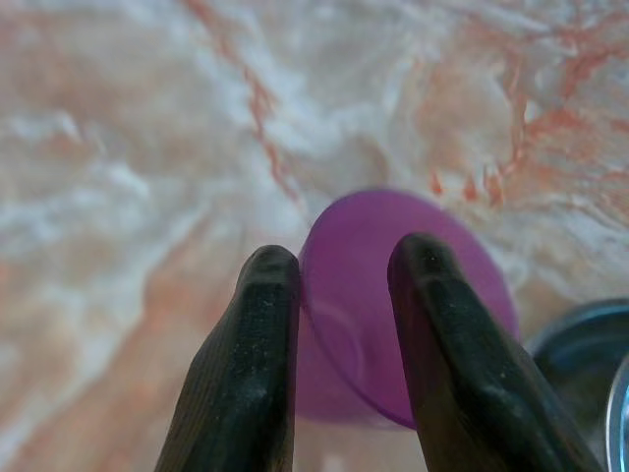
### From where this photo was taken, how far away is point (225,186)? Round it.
In camera coordinates, point (225,186) has a depth of 24 cm.

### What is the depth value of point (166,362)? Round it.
The camera sees point (166,362) at a depth of 18 cm.

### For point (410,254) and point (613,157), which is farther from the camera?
Measured from the camera, the farther of point (410,254) and point (613,157) is point (613,157).

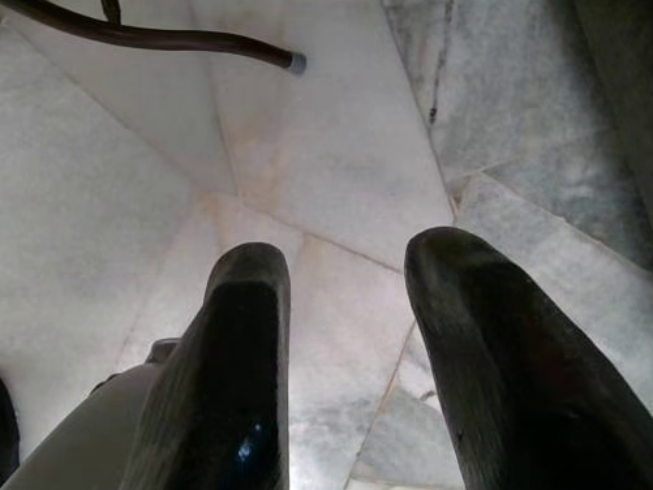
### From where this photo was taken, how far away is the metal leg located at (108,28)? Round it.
In camera coordinates, the metal leg located at (108,28) has a depth of 50 cm.

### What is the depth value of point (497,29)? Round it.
The camera sees point (497,29) at a depth of 73 cm.

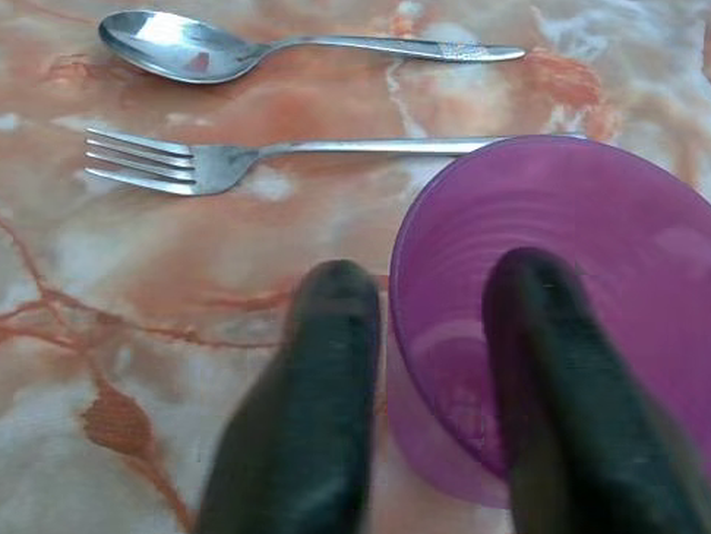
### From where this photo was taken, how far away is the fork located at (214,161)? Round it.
In camera coordinates, the fork located at (214,161) has a depth of 22 cm.

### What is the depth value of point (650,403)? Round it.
The camera sees point (650,403) at a depth of 7 cm.

